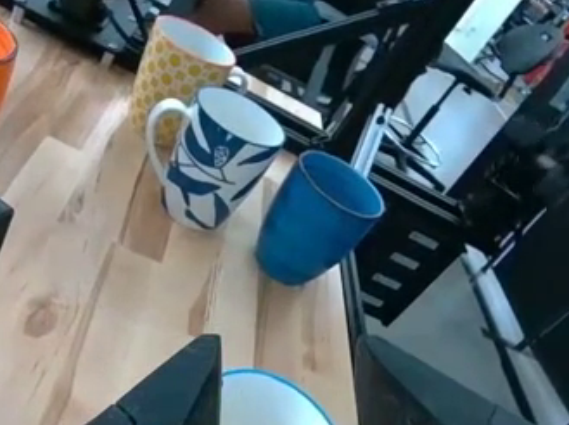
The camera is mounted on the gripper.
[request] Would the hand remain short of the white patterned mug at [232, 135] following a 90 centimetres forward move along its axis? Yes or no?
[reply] no
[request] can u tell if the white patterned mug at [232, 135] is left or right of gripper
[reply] Pretty sure it's left.
